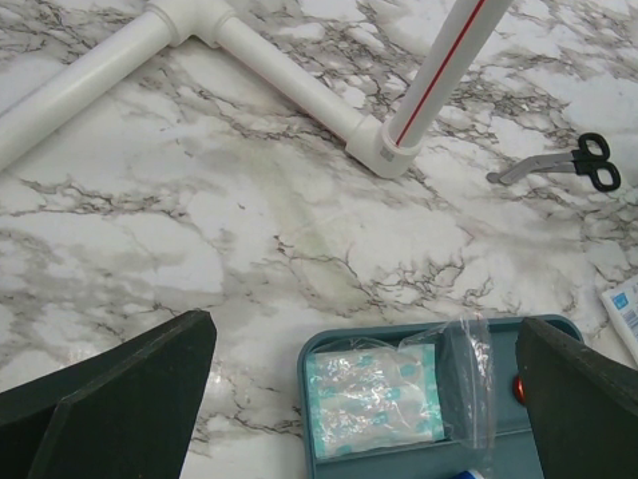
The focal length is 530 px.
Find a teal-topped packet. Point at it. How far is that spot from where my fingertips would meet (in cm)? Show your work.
Where the fingertips would meet: pixel (359, 330), depth: about 14.9 cm
Teal-topped packet: pixel (373, 395), depth: about 34.8 cm
Forward = object depth - fingertip depth = 34.8 - 14.9 = 19.9 cm
Right of the fingertips: about 0.1 cm
Down from the fingertips: about 6.8 cm
Total distance = sqrt(forward^2 + right^2 + down^2) = sqrt(19.9^2 + 0.1^2 + 6.8^2) = 21.0 cm
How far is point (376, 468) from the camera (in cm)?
33.6
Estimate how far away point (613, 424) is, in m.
0.086
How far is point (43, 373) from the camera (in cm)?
30.1
